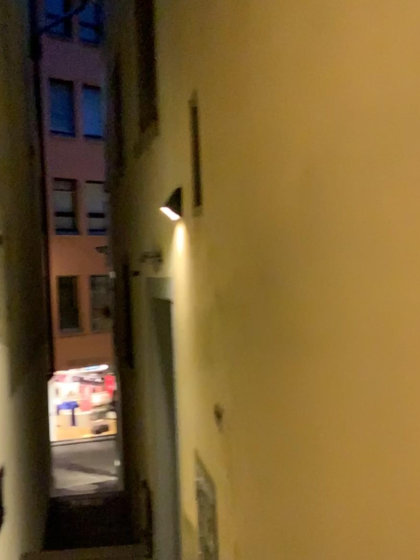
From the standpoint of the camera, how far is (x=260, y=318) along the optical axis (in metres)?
2.84

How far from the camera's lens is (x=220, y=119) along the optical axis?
9.82 feet

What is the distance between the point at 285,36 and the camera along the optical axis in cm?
218

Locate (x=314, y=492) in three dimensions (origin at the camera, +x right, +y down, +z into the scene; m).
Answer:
(0.29, 0.60, 2.15)

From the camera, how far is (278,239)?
2.31 meters

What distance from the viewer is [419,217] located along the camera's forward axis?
1.40 m

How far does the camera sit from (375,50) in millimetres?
1576

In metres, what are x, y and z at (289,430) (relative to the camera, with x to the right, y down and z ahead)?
(0.24, 0.46, 2.33)

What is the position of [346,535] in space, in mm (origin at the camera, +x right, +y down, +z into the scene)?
(333, 621, 1861)

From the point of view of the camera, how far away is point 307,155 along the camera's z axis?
6.77 feet

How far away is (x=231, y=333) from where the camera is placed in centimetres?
317

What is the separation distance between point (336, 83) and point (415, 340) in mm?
700

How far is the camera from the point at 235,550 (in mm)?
3251

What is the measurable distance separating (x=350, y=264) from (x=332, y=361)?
290 millimetres
